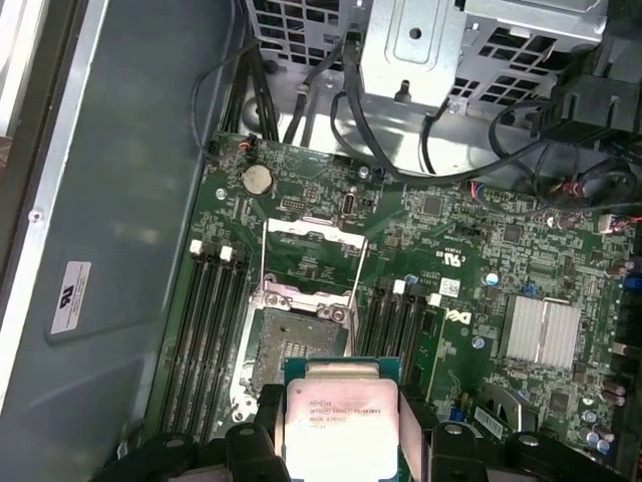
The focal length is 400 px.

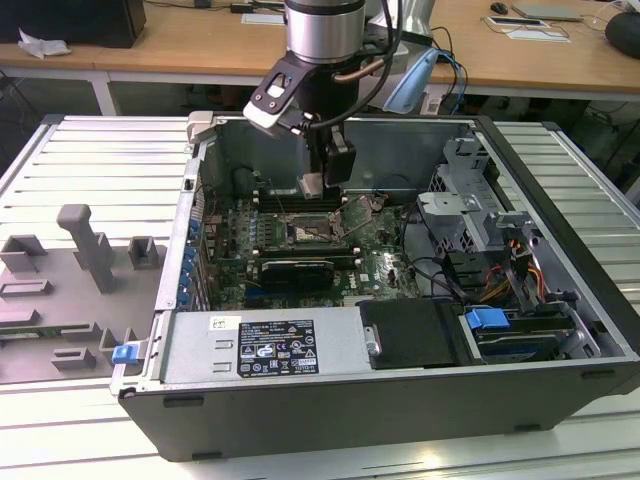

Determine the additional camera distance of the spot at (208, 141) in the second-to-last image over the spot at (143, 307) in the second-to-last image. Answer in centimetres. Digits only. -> 4.1
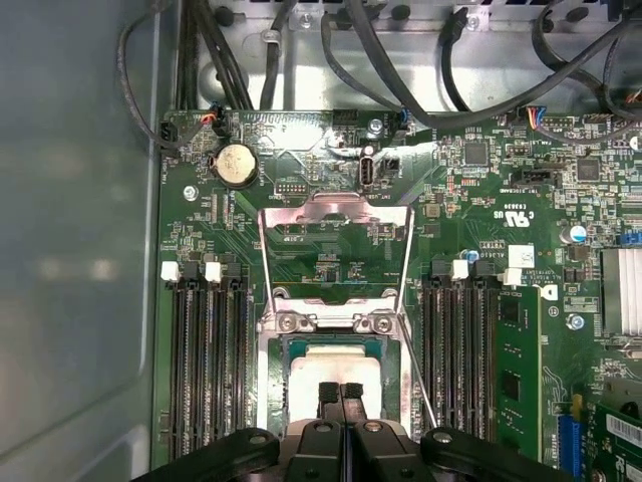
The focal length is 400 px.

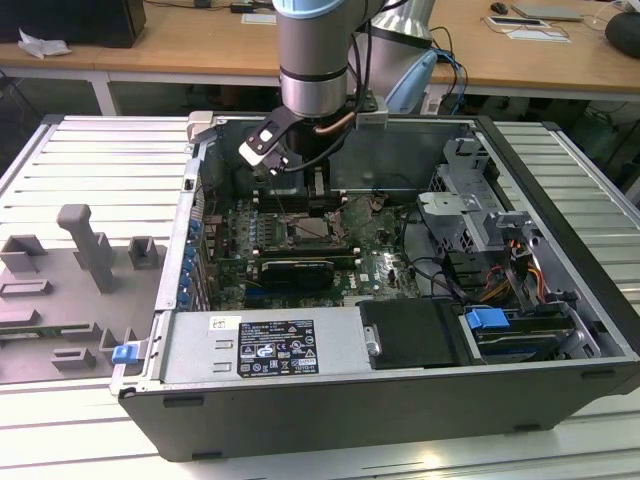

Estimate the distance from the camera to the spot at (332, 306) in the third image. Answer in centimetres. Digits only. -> 19.4
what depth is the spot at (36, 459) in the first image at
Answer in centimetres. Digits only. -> 16.7
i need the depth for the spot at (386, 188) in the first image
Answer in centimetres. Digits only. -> 27.8
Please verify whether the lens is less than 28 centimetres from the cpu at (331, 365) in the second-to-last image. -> yep
